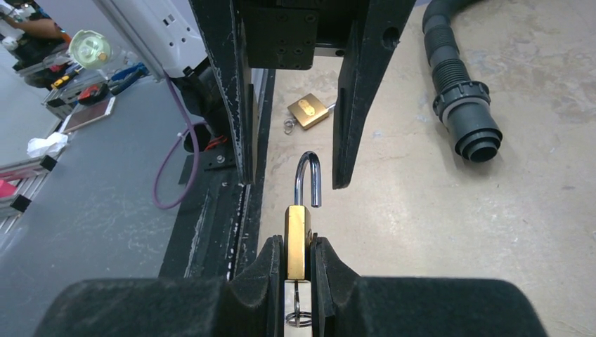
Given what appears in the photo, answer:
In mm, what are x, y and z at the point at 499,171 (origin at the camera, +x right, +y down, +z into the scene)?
(237, -1, 366)

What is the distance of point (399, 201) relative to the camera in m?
0.38

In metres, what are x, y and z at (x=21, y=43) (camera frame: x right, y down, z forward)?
(-1.211, -0.552, 1.298)

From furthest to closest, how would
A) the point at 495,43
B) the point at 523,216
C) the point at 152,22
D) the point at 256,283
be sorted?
the point at 495,43 > the point at 152,22 > the point at 523,216 > the point at 256,283

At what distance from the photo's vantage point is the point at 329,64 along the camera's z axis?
61.1 centimetres

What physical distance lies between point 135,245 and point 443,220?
0.45 metres

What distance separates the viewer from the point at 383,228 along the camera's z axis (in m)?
0.37

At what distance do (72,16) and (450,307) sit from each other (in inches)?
44.19

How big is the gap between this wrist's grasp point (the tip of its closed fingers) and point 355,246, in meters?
0.24

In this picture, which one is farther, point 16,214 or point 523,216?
point 16,214

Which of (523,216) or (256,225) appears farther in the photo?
(256,225)

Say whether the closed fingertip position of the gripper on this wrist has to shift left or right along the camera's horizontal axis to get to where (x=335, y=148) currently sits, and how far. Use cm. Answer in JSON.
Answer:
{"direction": "right", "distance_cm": 2.0}

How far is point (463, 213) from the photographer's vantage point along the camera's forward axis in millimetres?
349

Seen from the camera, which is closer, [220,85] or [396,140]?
[220,85]

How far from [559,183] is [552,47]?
251 millimetres

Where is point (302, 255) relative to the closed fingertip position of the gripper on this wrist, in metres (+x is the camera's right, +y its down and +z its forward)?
(0.002, -0.003, -0.024)

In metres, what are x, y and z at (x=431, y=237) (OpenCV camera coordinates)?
(0.145, 0.074, 0.345)

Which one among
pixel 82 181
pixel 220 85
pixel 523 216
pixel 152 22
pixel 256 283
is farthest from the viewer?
pixel 82 181

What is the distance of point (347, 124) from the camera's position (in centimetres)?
15.1

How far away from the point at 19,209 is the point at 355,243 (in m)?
0.70

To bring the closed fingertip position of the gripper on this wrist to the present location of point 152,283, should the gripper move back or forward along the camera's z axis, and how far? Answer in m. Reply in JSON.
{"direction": "back", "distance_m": 0.113}

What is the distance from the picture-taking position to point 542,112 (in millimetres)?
395

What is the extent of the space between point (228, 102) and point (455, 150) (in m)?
0.32

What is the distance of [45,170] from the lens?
27.12 inches

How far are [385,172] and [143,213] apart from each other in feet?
1.32

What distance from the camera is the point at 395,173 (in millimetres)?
411

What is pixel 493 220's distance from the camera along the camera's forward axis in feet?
1.10
